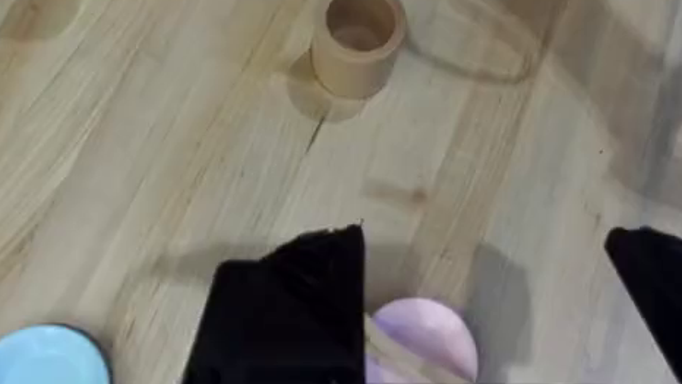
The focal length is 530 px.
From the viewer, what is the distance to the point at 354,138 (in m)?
0.376

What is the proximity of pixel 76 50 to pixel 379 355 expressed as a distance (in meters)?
0.290

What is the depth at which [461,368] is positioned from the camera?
335 millimetres

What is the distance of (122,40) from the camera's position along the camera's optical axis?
381mm

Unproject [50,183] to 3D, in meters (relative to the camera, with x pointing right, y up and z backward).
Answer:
(-0.188, 0.005, -0.355)

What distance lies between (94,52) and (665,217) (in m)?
0.422

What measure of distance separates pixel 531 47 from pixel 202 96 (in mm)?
247

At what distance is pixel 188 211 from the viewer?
35.6 cm

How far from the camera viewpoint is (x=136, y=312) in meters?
0.340

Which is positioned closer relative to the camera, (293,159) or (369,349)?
(369,349)

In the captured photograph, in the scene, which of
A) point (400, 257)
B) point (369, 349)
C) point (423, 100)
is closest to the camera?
point (369, 349)

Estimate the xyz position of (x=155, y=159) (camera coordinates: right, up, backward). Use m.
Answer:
(-0.123, 0.022, -0.363)

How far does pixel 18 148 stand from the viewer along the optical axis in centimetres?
35.9

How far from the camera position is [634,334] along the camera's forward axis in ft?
1.168

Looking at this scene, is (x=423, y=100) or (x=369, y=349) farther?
(x=423, y=100)

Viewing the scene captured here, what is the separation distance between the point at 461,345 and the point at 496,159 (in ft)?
0.438

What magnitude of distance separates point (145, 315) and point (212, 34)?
0.198m

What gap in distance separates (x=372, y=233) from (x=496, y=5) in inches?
8.04

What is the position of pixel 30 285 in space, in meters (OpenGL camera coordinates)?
(-0.193, -0.058, -0.339)

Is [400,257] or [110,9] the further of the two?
[110,9]

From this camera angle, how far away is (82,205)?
353 millimetres

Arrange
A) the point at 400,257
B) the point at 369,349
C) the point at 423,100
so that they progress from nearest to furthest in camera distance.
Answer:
the point at 369,349
the point at 400,257
the point at 423,100

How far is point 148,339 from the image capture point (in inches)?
13.23
